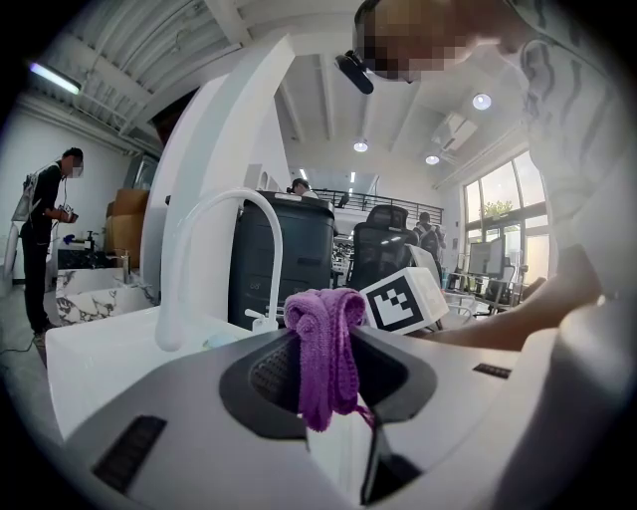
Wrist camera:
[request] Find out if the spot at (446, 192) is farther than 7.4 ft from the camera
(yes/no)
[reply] yes
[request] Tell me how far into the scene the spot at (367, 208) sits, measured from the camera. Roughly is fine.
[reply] 20 ft
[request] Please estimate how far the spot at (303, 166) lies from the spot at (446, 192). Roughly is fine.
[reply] 20 ft
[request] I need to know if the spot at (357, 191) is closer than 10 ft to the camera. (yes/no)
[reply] no
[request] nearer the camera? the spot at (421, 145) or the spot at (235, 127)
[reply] the spot at (235, 127)
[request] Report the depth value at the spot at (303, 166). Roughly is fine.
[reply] 19 ft
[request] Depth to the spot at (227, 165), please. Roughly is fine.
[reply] 2 ft
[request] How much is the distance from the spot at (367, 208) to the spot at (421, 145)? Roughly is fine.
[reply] 11 ft
